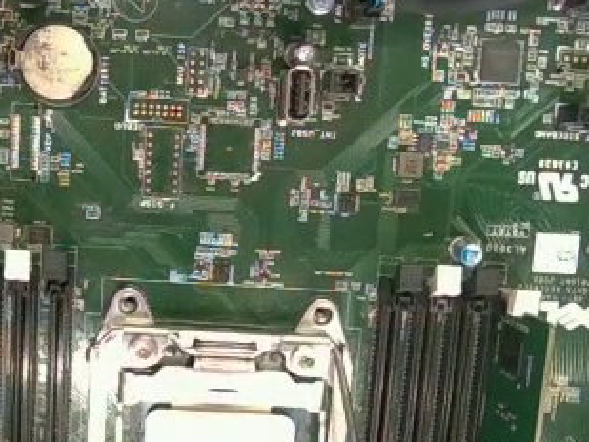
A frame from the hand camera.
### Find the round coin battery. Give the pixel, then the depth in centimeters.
(52,63), 19.9 centimetres

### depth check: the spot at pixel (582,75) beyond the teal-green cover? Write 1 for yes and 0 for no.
I'd need a view that shows the teal-green cover, and this one doesn't.

